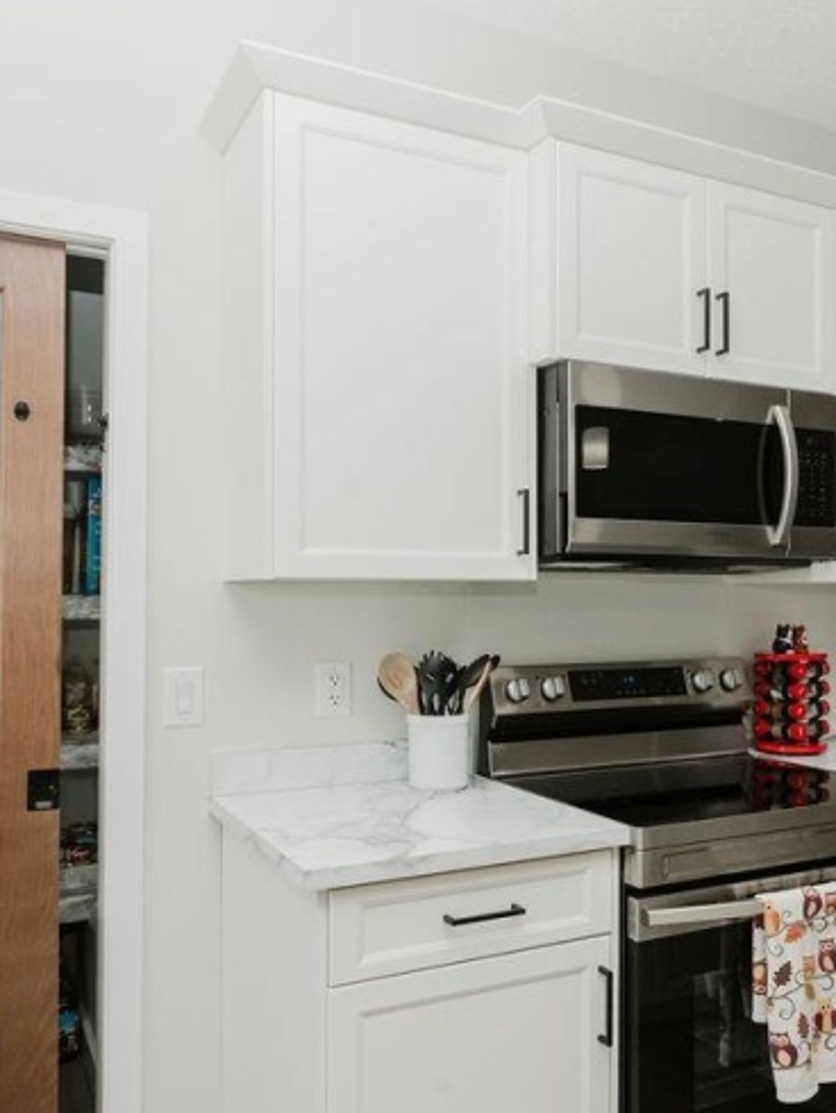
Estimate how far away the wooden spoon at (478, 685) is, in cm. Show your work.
Edges: (497, 655), (464, 708)
Physical size parallel to the image plane: about 13.4 cm
Size in pixels = sqrt((497 - 464)^2 + (708 - 655)^2) = 62 px
Focal length: about 1060 px
Distance from the camera = focal length * physical size / size in pixels = 1060 * 13.4 / 62 = 229.1 cm
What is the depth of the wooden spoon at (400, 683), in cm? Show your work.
Edges: (402, 652), (406, 713)
Physical size parallel to the image plane: about 13.3 cm
Size in pixels = sqrt((406 - 402)^2 + (713 - 652)^2) = 61 px
Distance from the camera = focal length * physical size / size in pixels = 1060 * 13.3 / 61 = 231.1 cm
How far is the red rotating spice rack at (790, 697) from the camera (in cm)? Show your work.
Edges: (791, 650), (791, 756)
Physical size parallel to the image plane: about 27.5 cm
Size in pixels = 756 - 650 = 106 px
Distance from the camera = focal length * physical size / size in pixels = 1060 * 27.5 / 106 = 275.0 cm
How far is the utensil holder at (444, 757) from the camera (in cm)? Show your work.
Edges: (440, 715), (440, 792)
Physical size parallel to the image plane: about 16.2 cm
Size in pixels = 792 - 715 = 77 px
Distance from the camera = focal length * physical size / size in pixels = 1060 * 16.2 / 77 = 223.0 cm
